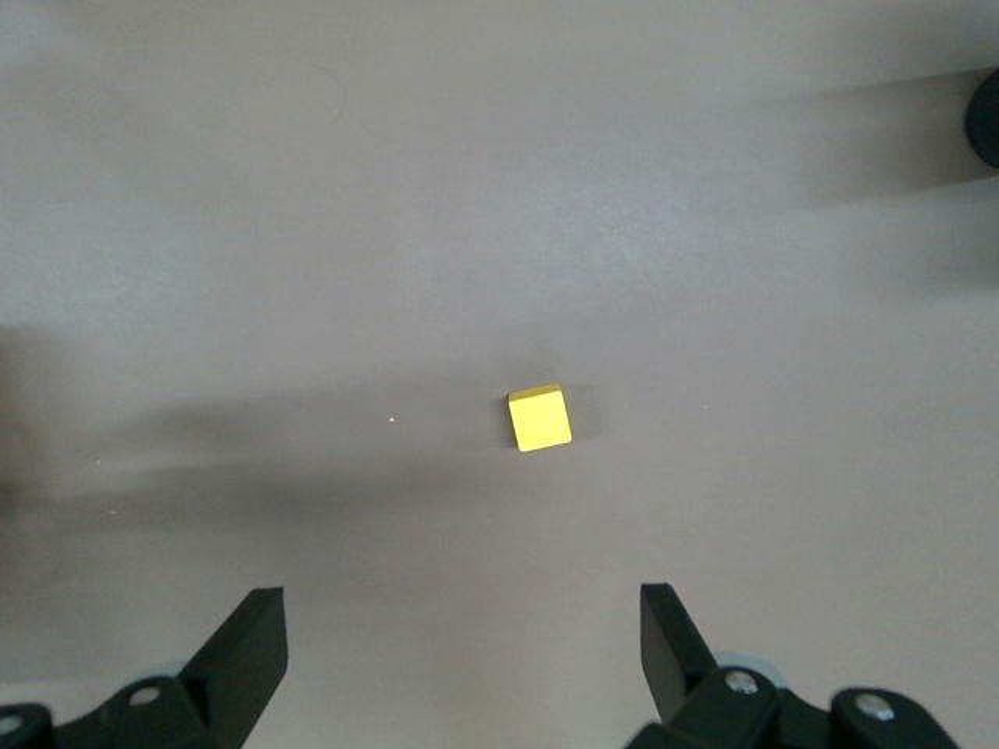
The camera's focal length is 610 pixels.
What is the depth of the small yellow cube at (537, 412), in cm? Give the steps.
Real size ≈ 5.8 cm
Edge pixels: (532, 387), (546, 448)
Size in the image = sqrt((546 - 532)^2 + (448 - 387)^2) = 63 px
Depth = focal length * real size / size in the image = 610 * 5.8 / 63 = 56.2 cm
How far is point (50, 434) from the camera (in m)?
0.62
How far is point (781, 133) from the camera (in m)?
0.55
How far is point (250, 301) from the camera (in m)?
0.59
